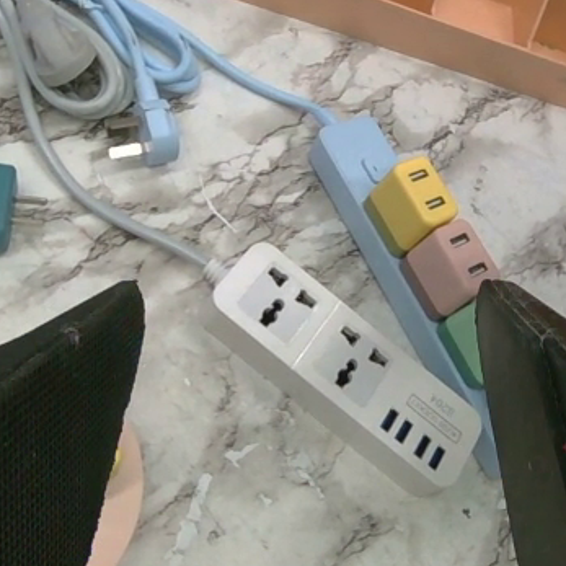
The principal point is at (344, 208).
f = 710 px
where is the white power strip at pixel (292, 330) relative to the camera? answer as x, y, z in cm, using x right, y forward, z up. Answer: (-2.6, 36.3, -6.3)
